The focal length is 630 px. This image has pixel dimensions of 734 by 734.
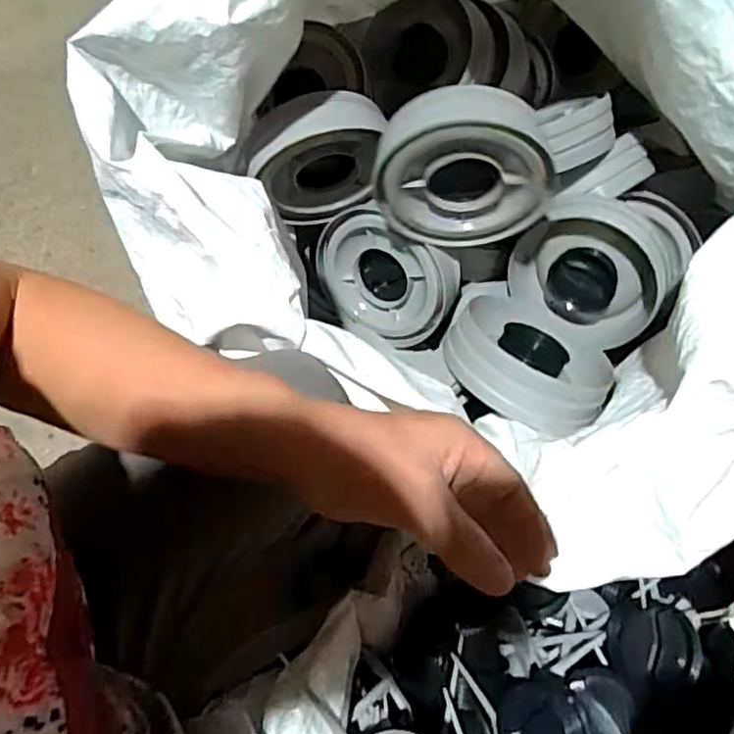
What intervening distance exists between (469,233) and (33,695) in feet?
1.586

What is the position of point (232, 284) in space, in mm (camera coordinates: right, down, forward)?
(-89, -57, 417)

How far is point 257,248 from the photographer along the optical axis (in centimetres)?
42.0

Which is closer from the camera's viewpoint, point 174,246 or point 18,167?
point 174,246

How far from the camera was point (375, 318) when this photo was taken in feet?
2.361

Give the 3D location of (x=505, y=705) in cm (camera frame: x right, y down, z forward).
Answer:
(10.8, 25.6, 52.7)

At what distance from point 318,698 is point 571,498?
0.236 metres

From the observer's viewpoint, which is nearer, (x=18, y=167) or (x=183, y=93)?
(x=183, y=93)

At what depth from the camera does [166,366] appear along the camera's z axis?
34.7cm

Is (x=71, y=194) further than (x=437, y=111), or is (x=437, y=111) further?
(x=71, y=194)

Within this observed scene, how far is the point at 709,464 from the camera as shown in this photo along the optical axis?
44.4 centimetres

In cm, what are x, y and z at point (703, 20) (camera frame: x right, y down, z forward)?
(26.7, -27.5, 45.3)

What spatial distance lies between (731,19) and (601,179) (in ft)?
0.631

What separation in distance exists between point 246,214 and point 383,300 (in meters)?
0.303

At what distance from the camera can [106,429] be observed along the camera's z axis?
0.354 metres

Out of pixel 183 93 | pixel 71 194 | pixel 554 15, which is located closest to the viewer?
pixel 183 93

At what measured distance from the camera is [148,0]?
414mm

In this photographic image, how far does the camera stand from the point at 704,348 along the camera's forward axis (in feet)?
1.455

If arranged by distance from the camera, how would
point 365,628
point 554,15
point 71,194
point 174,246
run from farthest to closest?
point 71,194
point 554,15
point 365,628
point 174,246

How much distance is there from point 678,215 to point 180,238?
529mm

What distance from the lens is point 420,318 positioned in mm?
697

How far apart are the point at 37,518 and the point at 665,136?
1.124m

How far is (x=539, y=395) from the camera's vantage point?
57.3 cm
